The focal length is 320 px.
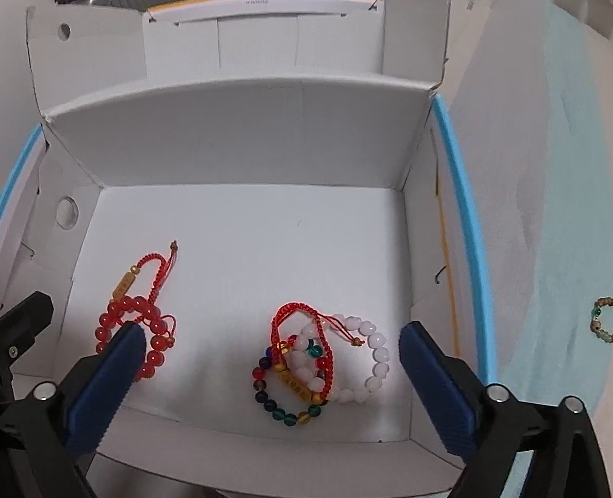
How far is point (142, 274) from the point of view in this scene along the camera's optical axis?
261 millimetres

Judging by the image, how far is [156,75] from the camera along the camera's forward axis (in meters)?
0.38

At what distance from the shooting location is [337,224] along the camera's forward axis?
27.7 centimetres

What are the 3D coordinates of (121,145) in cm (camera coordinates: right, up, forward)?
(-16.7, 9.4, 24.3)

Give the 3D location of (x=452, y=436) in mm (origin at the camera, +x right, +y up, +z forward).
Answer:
(42, -52, 71)

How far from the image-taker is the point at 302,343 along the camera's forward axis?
0.22m

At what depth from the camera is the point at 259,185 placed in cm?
29.5

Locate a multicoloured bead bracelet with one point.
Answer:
(283, 407)

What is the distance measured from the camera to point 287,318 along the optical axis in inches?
9.63

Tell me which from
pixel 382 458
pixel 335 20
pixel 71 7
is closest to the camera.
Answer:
pixel 382 458

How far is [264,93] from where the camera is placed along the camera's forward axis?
0.20 metres

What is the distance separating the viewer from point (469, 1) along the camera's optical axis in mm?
518

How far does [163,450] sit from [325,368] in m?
0.13

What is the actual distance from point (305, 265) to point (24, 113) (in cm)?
29.1

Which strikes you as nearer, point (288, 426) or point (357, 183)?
point (288, 426)

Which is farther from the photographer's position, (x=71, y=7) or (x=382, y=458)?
(x=71, y=7)

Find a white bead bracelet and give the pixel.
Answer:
[379,358]

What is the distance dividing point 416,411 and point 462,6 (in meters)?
0.80

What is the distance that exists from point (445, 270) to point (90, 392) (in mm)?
181

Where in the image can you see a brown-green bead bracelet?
[609, 320]
